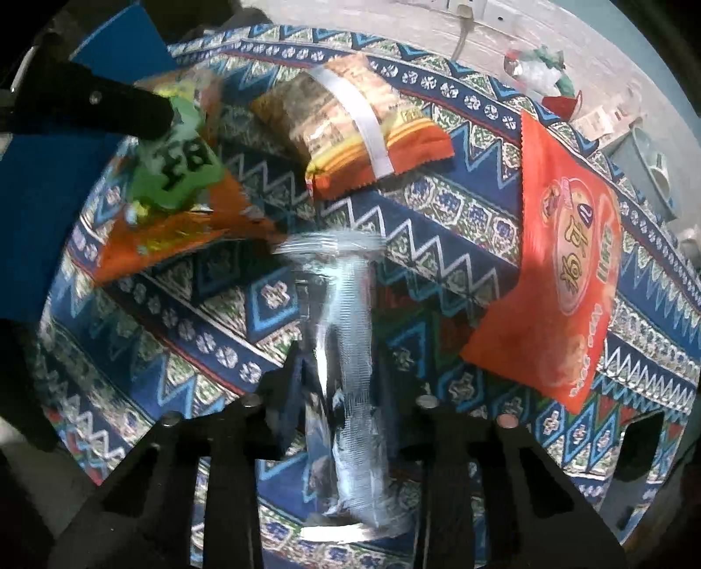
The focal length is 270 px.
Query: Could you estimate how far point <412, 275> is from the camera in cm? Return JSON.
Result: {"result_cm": 13.5}
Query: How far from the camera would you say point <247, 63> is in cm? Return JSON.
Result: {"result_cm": 15.6}
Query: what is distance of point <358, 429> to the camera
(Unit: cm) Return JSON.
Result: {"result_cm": 9.4}
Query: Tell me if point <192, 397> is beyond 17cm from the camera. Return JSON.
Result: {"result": false}
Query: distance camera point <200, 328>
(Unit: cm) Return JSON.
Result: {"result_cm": 13.2}
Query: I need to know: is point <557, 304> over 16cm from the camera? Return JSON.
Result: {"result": false}
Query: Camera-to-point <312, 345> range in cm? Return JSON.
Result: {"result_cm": 10.5}
